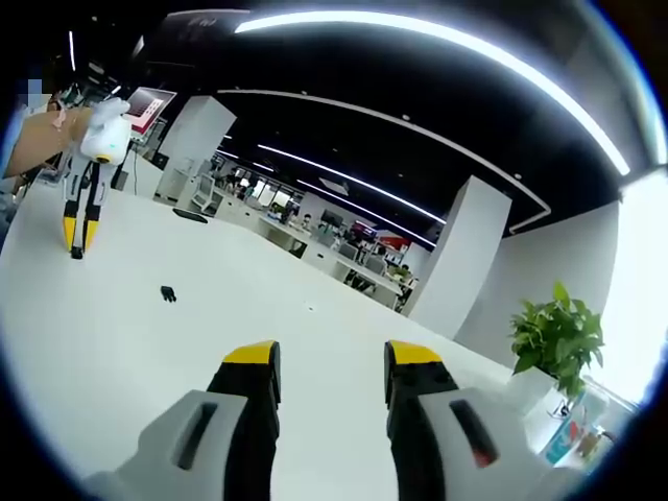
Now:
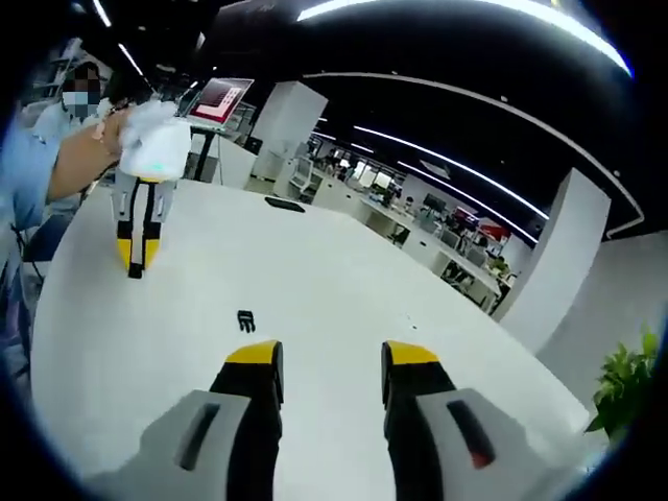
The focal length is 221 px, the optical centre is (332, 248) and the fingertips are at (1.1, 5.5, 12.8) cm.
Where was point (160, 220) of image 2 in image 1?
[100, 204]
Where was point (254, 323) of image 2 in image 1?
[174, 295]
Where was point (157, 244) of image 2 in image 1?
[95, 227]
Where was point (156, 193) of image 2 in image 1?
[99, 179]
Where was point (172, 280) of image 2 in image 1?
[103, 266]
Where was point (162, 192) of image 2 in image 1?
[104, 180]
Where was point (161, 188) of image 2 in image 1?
[104, 175]
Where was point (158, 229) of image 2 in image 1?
[98, 211]
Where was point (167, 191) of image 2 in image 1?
[107, 180]
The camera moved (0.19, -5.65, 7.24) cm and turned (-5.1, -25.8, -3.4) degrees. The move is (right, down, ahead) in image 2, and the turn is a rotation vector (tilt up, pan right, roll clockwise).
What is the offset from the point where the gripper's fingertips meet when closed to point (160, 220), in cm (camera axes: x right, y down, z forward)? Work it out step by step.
Same point in image 1: (100, 204)
Lens distortion: too large to triangulate
Depth ≈ 20.1 cm
Right of the camera ≈ -20.4 cm
Down from the camera ≈ -3.2 cm
From the fingertips = (right, down, depth) - fingertips = (-20.4, -3.2, 20.1) - (1.1, 5.5, 12.8) = (-21.5, -8.7, 7.3) cm
If I closed now, would that point be between the fingertips? no
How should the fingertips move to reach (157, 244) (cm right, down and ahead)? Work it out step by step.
Same point in image 1: (95, 227)
Lens distortion: too large to triangulate
Depth ≈ 20.6 cm
Right of the camera ≈ -21.3 cm
Down from the camera ≈ -0.4 cm
From the fingertips = (right, down, depth) - fingertips = (-21.3, -0.4, 20.6) - (1.1, 5.5, 12.8) = (-22.4, -5.9, 7.8) cm
If I closed now, would that point be between the fingertips? no
